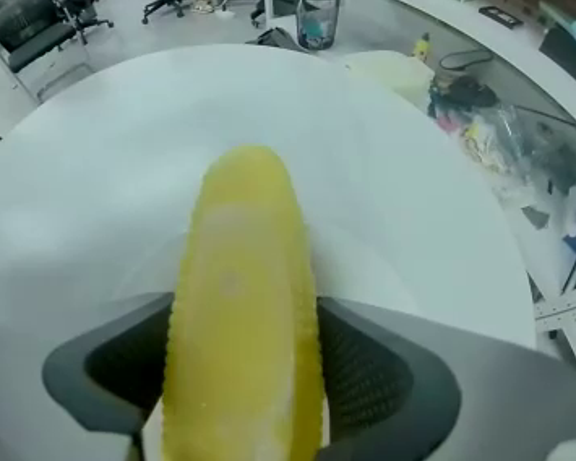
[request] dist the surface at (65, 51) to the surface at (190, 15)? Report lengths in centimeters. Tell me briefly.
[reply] 130.6cm or so.
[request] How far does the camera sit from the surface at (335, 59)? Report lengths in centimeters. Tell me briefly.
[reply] The camera is 95.6cm from the surface at (335, 59).
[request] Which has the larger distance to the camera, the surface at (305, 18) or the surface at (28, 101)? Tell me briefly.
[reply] I'd go with the surface at (28, 101).
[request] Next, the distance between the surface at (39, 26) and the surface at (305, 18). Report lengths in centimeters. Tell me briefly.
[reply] It's about 176.4cm.
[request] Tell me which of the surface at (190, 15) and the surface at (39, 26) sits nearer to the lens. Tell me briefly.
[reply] Should be the surface at (39, 26).
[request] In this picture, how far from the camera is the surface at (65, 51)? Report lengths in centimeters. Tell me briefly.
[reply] About 131.1cm.
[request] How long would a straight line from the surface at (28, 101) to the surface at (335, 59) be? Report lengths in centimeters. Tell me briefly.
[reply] Straight line: 220.7cm.
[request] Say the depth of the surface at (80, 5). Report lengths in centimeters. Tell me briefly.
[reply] The camera is 112.0cm from the surface at (80, 5).
